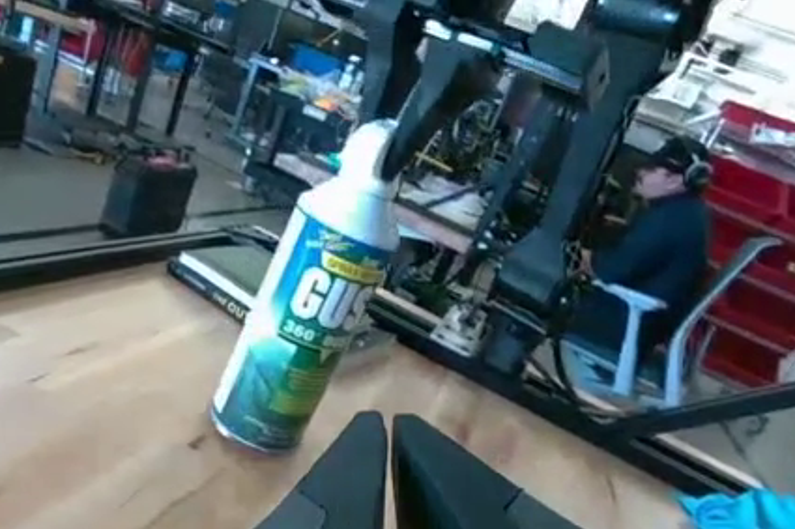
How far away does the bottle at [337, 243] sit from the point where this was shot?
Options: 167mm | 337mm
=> 337mm
